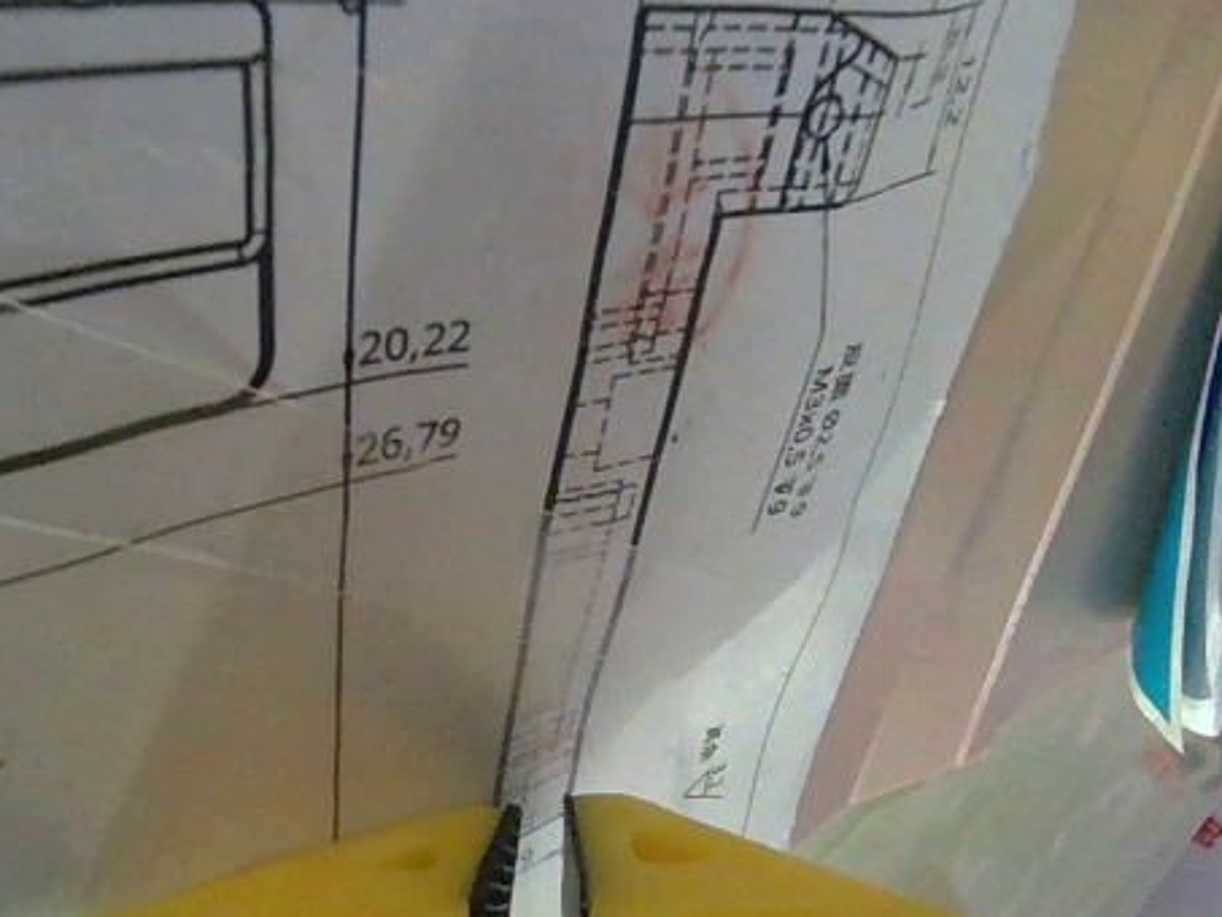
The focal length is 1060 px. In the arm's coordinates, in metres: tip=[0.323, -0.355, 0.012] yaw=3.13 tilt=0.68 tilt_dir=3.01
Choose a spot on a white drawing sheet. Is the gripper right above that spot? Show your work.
White drawing sheet: at (57, 128)
Where the gripper would land: (527, 780)
Gap right in the picture ≈ -0.027 m
Gap up in the picture ≈ 0.065 m
Picture right, in the arm's axes = (cos(yaw), sin(yaw)) = (cos(3.13), sin(3.13)) = (-1.000, 0.012)
Picture up, in the arm's axes = (-sin(yaw), cos(yaw)) = (-0.012, -1.000)
Move = gap right * picture right + gap up * picture up = -0.027 * (-1.000, 0.012) + 0.065 * (-0.012, -1.000) = (0.026, -0.065) m
Target = tip + move = (0.323, -0.355) + (0.026, -0.065) = (0.349, -0.420) m
Distance to move = sqrt(0.026^2 + (-0.065)^2) = 0.070 m
Lined up (within 0.02 m)? 0.070 >= 0.02, so no
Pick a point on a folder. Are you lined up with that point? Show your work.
Folder: at (1056, 343)
Where the gripper would land: (527, 780)
Gap right in the picture ≈ 0.071 m
Gap up in the picture ≈ 0.023 m
Picture right, in the arm's axes = (cos(yaw), sin(yaw)) = (cos(3.13), sin(3.13)) = (-1.000, 0.012)
Picture up, in the arm's axes = (-sin(yaw), cos(yaw)) = (-0.012, -1.000)
Move = gap right * picture right + gap up * picture up = 0.071 * (-1.000, 0.012) + 0.023 * (-0.012, -1.000) = (-0.071, -0.022) m
Target = tip + move = (0.323, -0.355) + (-0.071, -0.022) = (0.252, -0.377) m
Distance to move = sqrt((-0.071)^2 + (-0.022)^2) = 0.074 m
Lined up (within 0.02 m)? 0.074 >= 0.02, so no
